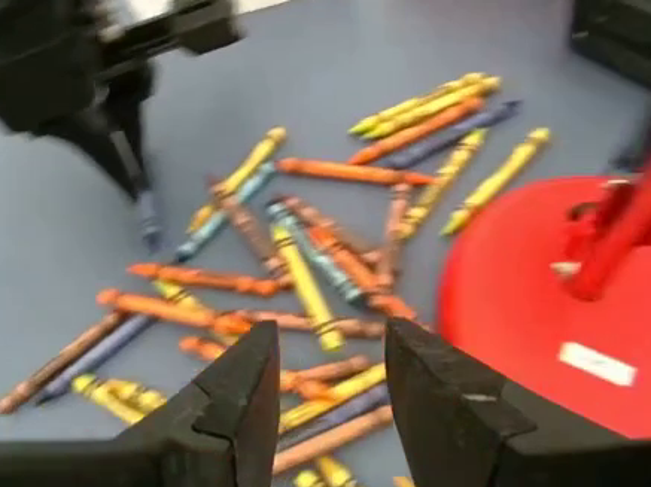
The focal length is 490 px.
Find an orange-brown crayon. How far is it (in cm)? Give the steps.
Location: (407, 136)
Endpoints: (349, 163), (482, 101)
Size in pixels = √((482 - 349)² + (163 - 101)²) = 147 px
Actual size ≈ 9.3 cm
Distance = focal length · actual size / size in pixels = 490 · 9.3 / 147 = 31.0 cm
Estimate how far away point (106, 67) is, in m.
0.248
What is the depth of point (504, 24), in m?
0.338
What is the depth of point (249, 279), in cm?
27.5
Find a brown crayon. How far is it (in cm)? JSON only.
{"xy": [26, 389], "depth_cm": 26.6}
